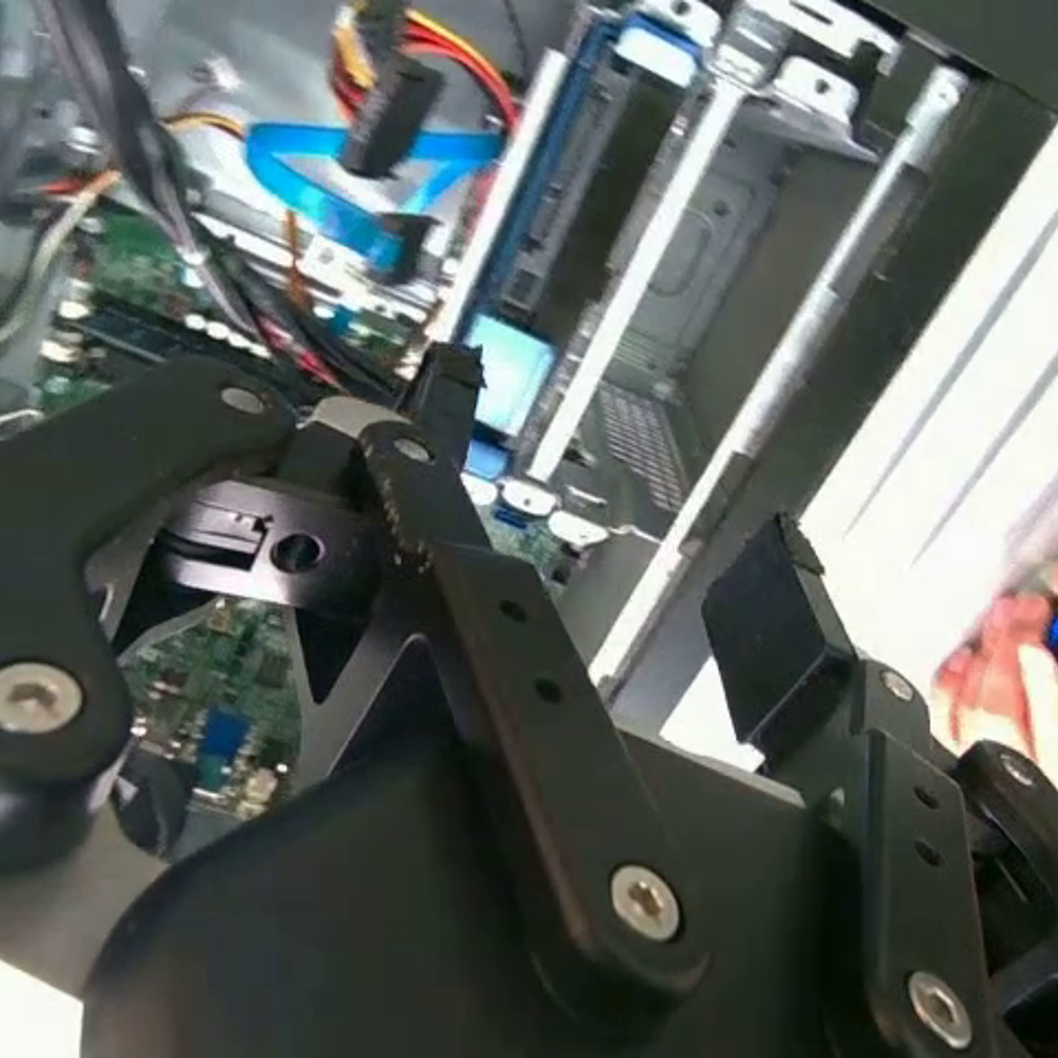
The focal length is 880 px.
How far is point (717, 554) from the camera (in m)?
0.229
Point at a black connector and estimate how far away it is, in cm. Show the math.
Position in the image: (400, 100)
Endpoints: (361, 178), (419, 61)
Apparent size = sqrt((419 - 361)**2 + (178 - 61)**2) = 131 px
Real size ~ 2.5 cm
Distance = focal length * real size / apparent size = 880 * 2.5 / 131 = 16.8 cm
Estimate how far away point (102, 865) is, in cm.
6.0
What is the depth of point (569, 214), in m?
0.211
